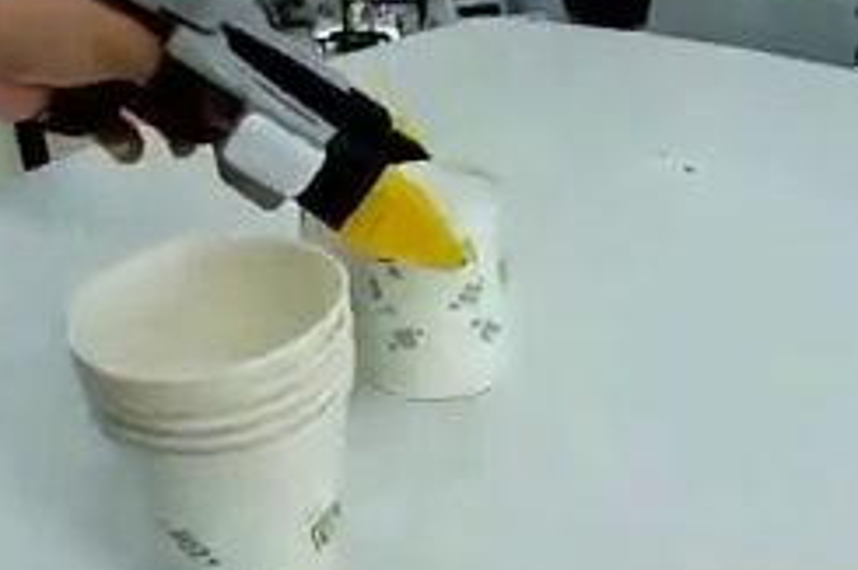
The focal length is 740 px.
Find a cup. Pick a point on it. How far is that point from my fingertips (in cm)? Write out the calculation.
Where the fingertips would meet: pixel (412, 559), depth ≈ 12.8 cm
Cup: pixel (183, 323), depth ≈ 21.3 cm
Ahead = object depth − fingertip depth = 21.3 − 12.8 = 8.5 cm
Right of the fingertips ≈ -6.0 cm
Down from the fingertips ≈ -3.6 cm
Distance = √(ahead² + right² + down²) = √(8.5² + (-6.0)² + (-3.6)²) = 11.0 cm
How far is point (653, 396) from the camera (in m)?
0.298
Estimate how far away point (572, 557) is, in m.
0.226
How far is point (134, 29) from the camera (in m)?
0.245
